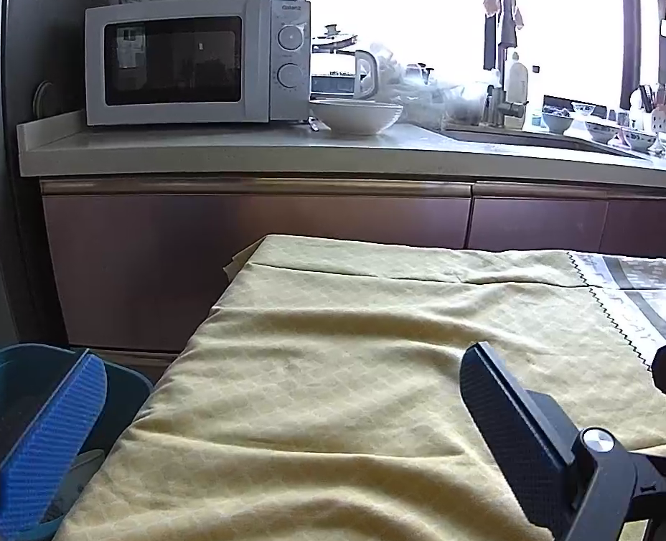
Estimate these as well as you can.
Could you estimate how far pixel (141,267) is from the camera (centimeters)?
67.4 centimeters
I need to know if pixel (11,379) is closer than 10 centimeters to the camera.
no
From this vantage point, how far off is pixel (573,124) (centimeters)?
124.3 centimeters
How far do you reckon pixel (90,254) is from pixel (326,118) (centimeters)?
49.2 centimeters
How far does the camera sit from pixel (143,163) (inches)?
23.8 inches
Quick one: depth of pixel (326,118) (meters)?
0.795 meters
